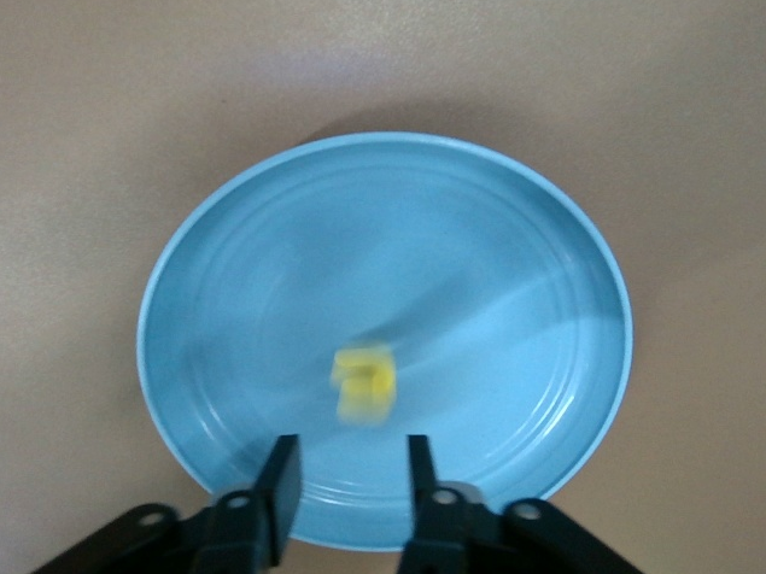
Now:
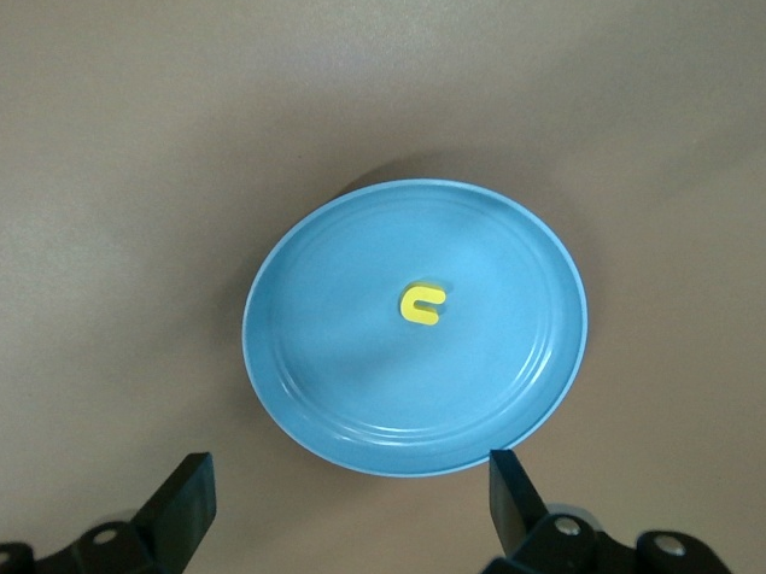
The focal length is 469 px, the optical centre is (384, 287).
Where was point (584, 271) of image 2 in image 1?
[624, 283]
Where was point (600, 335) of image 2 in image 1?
[639, 372]
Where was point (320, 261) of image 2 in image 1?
[246, 255]
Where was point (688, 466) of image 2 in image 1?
[743, 543]
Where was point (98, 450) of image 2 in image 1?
out of view
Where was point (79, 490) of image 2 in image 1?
out of view
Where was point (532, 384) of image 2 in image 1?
[545, 436]
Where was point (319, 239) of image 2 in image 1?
[242, 223]
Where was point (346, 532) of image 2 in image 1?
out of view
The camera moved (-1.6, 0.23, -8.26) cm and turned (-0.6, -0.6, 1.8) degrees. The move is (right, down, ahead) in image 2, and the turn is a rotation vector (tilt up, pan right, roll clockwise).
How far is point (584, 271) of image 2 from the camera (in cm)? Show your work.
Match in image 1: (624, 283)
Lens distortion: small
Without the rotation = (624, 283) rotated by (0.6, 0.6, -1.8) degrees = (630, 270)
Disparity in x = 630 − 584 = 46 px
Pixels from centre = 630 − 384 = 246 px
Depth = (focal length × move right − pixels from centre × move ahead) ÷ disparity = (469 × (-1.6) − 246 × (-8.26)) ÷ 46 = (-750.4 − (-2031.96)) ÷ 46 = 1281.56 ÷ 46 = 27.9 cm
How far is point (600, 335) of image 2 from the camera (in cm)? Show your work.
Match in image 1: (639, 372)
Lens distortion: small
Without the rotation = (639, 372) rotated by (0.6, 0.6, -1.8) degrees = (647, 359)
Disparity in x = 647 − 600 = 47 px
Pixels from centre = 647 − 384 = 263 px
Depth = (focal length × move right − pixels from centre × move ahead) ÷ disparity = (469 × (-1.6) − 263 × (-8.26)) ÷ 47 = (-750.4 − (-2172.38)) ÷ 47 = 1421.98 ÷ 47 = 30.3 cm
